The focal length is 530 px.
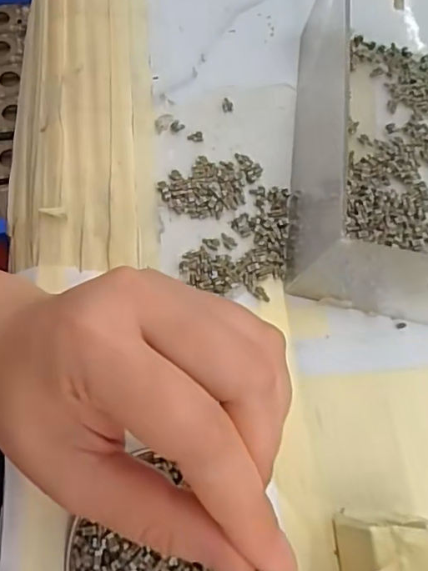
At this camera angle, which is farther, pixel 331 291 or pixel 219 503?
pixel 331 291

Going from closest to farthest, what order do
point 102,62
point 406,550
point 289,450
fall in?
1. point 406,550
2. point 289,450
3. point 102,62

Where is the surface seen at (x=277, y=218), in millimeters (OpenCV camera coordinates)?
(30, -38, 280)

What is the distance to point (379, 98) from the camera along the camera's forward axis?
12.59 inches

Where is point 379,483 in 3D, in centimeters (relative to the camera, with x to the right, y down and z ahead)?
(6.3, 7.6, 25.8)

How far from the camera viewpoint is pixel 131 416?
146 mm

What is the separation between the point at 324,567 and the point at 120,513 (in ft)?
0.357

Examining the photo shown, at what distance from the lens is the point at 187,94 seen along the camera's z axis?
30.0 cm

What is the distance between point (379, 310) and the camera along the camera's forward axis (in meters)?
0.278

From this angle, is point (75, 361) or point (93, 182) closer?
point (75, 361)

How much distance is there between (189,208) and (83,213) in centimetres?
5.6

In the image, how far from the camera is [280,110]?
1.009 feet

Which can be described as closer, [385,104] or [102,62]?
[102,62]

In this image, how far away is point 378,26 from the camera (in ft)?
1.041

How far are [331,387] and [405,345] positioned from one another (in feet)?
0.141

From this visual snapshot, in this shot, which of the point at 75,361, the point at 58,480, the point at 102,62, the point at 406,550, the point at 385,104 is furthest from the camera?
the point at 385,104

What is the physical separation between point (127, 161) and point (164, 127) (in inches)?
1.38

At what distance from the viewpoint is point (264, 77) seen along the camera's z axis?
1.024 ft

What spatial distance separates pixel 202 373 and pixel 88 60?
211mm

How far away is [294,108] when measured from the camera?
310mm

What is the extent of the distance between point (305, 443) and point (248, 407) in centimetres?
10.6

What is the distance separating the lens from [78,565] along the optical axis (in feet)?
0.708

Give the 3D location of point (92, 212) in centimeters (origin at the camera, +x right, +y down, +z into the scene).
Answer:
(-6.1, -3.8, 25.5)
